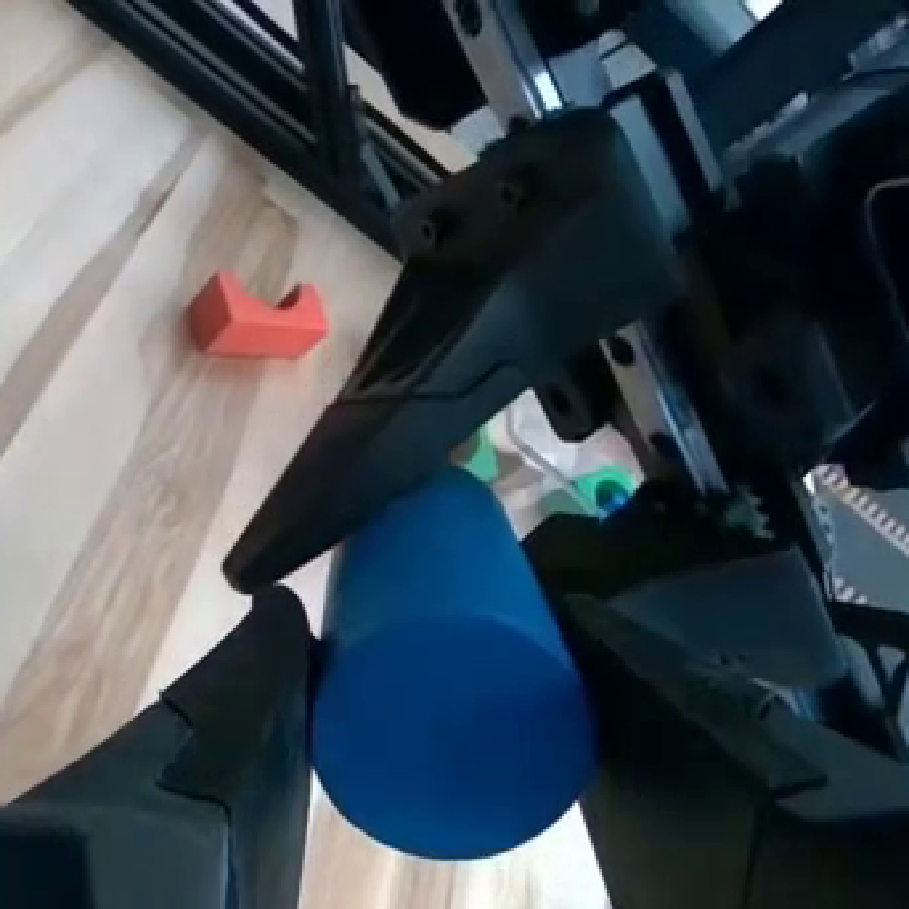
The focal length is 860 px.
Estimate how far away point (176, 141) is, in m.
0.479
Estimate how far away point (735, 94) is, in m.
0.144
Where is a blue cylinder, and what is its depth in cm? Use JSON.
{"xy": [454, 753], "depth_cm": 8.9}
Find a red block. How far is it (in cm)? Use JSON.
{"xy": [242, 327], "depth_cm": 41.2}
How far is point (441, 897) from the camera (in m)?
0.371
